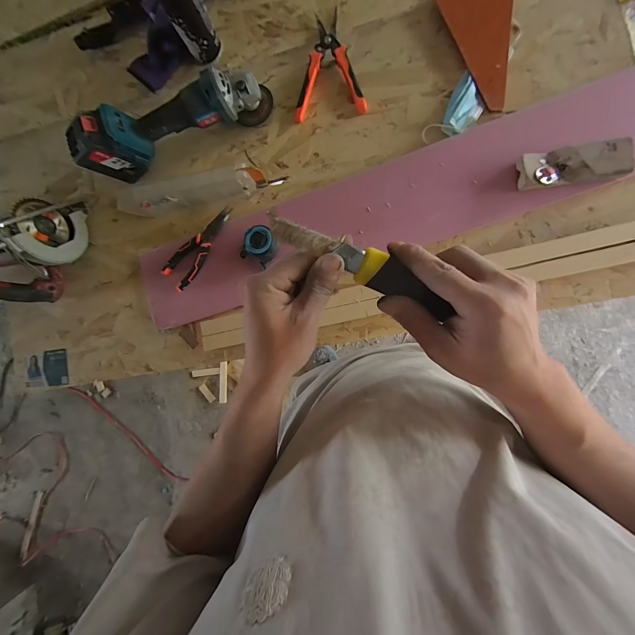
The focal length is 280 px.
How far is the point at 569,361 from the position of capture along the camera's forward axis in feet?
3.920

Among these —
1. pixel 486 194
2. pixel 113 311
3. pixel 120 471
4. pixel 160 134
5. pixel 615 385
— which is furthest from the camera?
pixel 120 471

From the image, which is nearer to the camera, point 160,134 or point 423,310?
point 423,310

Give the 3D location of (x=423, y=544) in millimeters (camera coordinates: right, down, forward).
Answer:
(60, 129, 160)

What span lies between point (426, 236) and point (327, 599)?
509 millimetres

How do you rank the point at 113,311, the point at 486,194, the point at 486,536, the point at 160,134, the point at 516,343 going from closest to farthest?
the point at 486,536 → the point at 516,343 → the point at 486,194 → the point at 160,134 → the point at 113,311

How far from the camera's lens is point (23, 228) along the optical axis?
1.692 ft

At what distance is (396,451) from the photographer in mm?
216

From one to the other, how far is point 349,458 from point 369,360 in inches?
5.70

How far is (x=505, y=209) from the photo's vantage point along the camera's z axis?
1.598ft

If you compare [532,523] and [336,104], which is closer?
[532,523]

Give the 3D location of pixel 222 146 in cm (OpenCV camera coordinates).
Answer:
(-20.0, -36.2, 59.7)

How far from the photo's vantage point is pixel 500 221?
0.491 meters

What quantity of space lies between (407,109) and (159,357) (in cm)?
69.5

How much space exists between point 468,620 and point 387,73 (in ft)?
2.416

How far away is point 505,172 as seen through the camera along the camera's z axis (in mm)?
481

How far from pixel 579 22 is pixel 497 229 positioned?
383 mm

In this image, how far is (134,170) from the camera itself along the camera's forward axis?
0.582m

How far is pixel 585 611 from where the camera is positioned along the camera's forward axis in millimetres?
122

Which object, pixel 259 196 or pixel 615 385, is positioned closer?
pixel 259 196

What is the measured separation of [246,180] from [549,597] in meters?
0.602

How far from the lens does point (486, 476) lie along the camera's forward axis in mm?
191

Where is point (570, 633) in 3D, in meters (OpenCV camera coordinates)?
(0.104, 0.130, 0.116)
